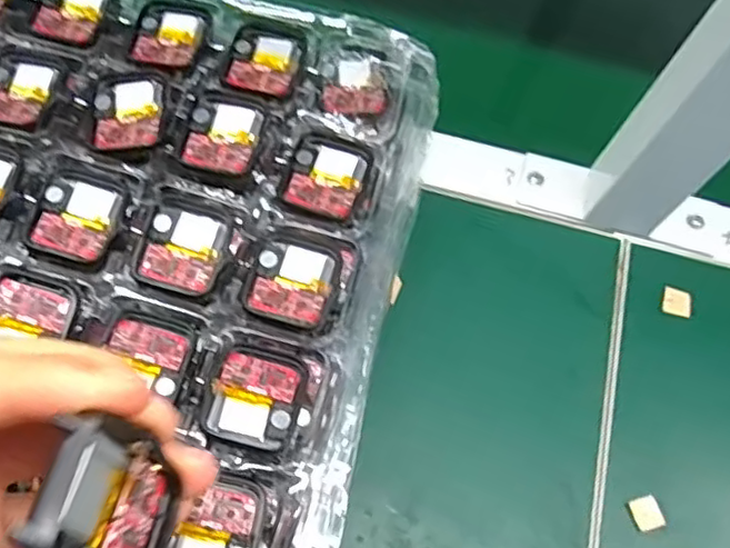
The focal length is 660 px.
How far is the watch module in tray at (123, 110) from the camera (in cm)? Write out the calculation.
Edges: (128, 78), (128, 153)
Physical size ≈ 3.5 cm
Size in the image = 153 − 78 = 75 px
Depth = focal length × physical size ÷ size in the image = 660 × 3.5 ÷ 75 = 30.8 cm
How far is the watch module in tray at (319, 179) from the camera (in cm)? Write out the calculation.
Edges: (290, 167), (364, 192)
Physical size ≈ 3.6 cm
Size in the image = √((364 − 290)² + (192 − 167)²) = 78 px
Depth = focal length × physical size ÷ size in the image = 660 × 3.6 ÷ 78 = 30.5 cm
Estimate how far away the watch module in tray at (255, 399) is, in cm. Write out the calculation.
Edges: (267, 353), (241, 445)
Physical size ≈ 3.8 cm
Size in the image = √((267 − 241)² + (445 − 353)²) = 96 px
Depth = focal length × physical size ÷ size in the image = 660 × 3.8 ÷ 96 = 26.1 cm
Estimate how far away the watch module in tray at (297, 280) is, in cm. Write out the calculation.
Edges: (304, 244), (281, 323)
Physical size ≈ 3.6 cm
Size in the image = √((304 − 281)² + (323 − 244)²) = 82 px
Depth = focal length × physical size ÷ size in the image = 660 × 3.6 ÷ 82 = 29.0 cm
